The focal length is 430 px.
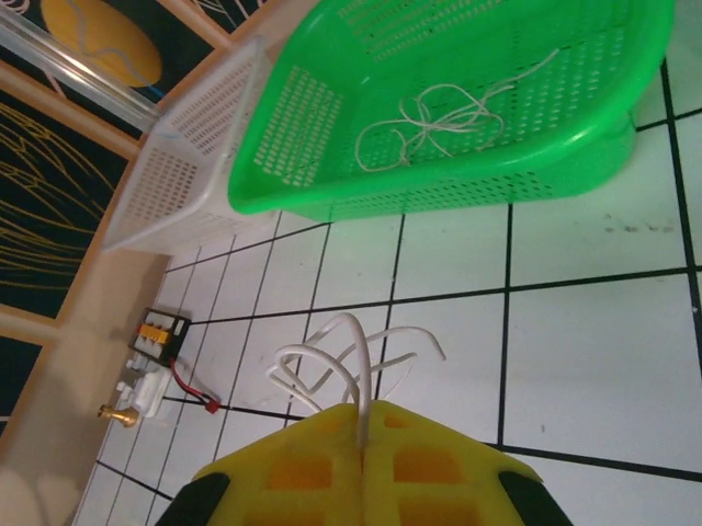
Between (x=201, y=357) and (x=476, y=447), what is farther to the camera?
(x=201, y=357)

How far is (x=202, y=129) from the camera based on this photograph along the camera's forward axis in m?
0.733

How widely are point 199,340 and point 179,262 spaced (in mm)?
203

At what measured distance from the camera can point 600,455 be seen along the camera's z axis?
0.714ft

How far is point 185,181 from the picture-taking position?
2.540ft

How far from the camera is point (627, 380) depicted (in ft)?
0.729

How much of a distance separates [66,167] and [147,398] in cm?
43.1

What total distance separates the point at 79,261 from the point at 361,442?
0.786 metres

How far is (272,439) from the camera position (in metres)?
0.074

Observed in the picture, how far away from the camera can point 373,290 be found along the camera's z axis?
0.377 metres

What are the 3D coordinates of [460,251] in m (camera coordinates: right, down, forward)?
(0.083, -0.012, 0.330)

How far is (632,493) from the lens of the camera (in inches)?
8.01

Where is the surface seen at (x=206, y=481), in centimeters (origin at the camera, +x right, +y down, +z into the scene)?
(-2.1, 3.1, 6.2)

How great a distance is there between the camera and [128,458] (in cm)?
56.0

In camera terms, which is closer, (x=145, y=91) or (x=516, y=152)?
(x=516, y=152)

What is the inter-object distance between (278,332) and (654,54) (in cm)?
37.0

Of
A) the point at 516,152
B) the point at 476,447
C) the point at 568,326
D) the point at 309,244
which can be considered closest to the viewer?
the point at 476,447
